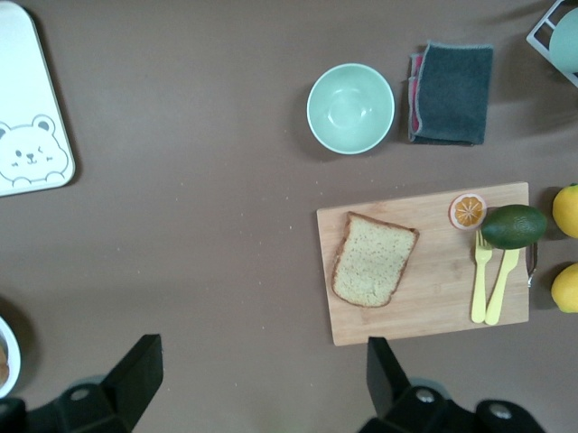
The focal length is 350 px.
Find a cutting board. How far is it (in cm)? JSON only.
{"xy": [430, 302], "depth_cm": 57.5}
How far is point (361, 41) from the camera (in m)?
0.505
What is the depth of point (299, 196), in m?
0.554
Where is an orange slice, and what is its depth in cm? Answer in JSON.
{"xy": [468, 209], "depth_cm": 53.5}
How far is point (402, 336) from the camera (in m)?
0.589
